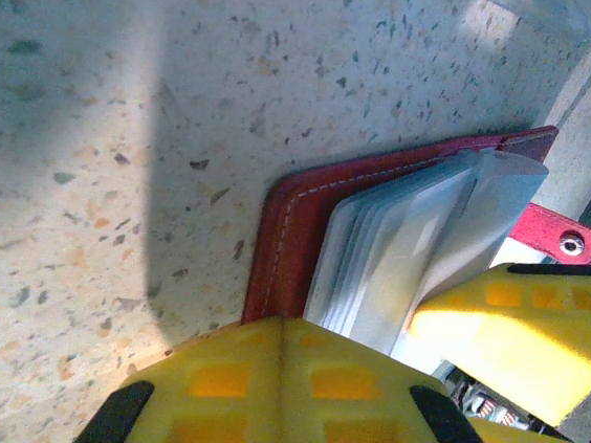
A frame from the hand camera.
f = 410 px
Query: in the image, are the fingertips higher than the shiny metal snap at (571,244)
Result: No.
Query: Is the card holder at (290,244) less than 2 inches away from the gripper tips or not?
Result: Yes
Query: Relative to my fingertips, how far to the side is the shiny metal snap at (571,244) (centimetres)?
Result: To line the gripper up with the shiny metal snap at (571,244), it needs to move 13.6 centimetres to the right.
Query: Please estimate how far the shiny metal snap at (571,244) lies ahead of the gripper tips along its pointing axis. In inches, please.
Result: Only counting the approach direction, the shiny metal snap at (571,244) is forward of the fingertip plane by 3.6 inches.
